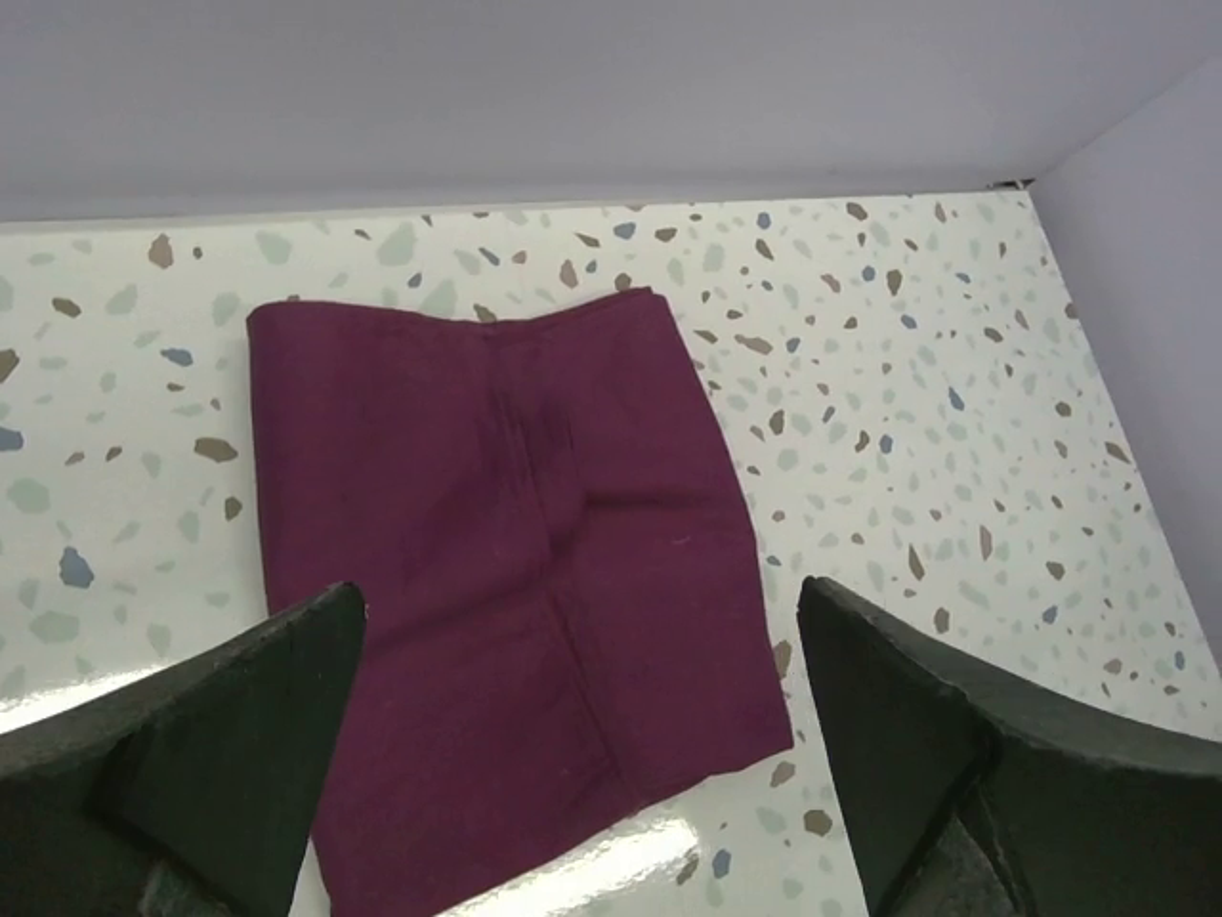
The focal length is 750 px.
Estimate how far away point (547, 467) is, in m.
0.445
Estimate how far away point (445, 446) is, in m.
0.414
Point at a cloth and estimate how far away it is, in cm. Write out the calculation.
Location: (524, 491)
Edges: (464, 322), (564, 851)
Size in the image = sqrt((564 - 464)^2 + (851 - 322)^2) = 538 px
True size: about 30.8 cm
Distance = focal length * true size / size in the image = 750 * 30.8 / 538 = 42.9 cm
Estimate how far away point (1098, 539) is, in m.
0.624
